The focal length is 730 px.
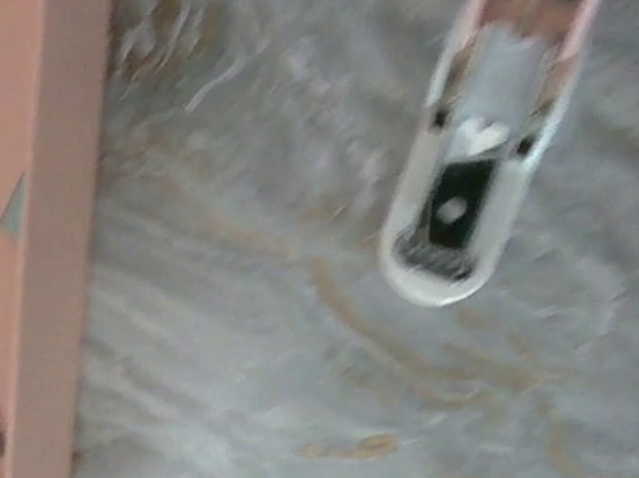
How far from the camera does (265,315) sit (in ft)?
0.615

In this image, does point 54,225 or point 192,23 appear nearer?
point 54,225

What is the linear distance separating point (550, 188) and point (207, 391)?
100mm

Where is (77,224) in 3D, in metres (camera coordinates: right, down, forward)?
(-0.060, -0.004, 0.181)

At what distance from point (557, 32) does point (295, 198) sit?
0.071 m

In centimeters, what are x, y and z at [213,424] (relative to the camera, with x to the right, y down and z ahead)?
(-2.8, 5.0, 19.0)

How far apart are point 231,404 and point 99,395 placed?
0.038 m

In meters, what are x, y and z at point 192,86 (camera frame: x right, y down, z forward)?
(-0.032, -0.038, 0.190)

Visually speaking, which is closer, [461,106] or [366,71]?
[461,106]

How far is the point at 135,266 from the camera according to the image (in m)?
0.193

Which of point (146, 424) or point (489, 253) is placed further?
point (146, 424)

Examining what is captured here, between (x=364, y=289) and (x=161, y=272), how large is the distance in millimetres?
54

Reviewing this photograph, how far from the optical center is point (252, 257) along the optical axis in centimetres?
18.8

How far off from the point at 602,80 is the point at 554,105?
3.0 centimetres

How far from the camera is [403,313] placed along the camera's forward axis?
18.2 cm

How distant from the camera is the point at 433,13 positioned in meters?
0.180

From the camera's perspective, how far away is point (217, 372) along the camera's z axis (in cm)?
19.0

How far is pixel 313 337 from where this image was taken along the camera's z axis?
0.608 feet

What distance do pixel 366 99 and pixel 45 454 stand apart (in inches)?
4.64

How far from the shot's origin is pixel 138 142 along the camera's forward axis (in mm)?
192

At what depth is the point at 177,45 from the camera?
19.0 centimetres
